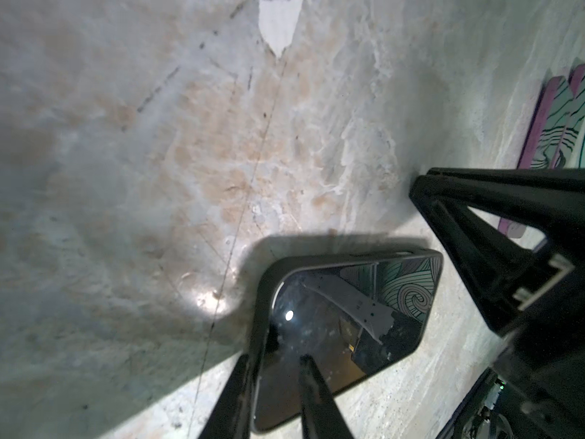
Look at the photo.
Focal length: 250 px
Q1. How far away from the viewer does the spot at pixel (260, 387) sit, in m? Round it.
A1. Around 0.10 m.

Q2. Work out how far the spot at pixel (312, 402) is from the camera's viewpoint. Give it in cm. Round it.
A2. Around 7 cm.

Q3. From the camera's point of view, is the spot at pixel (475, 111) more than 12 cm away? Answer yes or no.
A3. Yes.

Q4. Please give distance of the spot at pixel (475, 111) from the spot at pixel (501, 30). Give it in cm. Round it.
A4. Around 5 cm.

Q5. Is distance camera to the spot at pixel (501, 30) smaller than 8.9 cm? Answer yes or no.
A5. No.

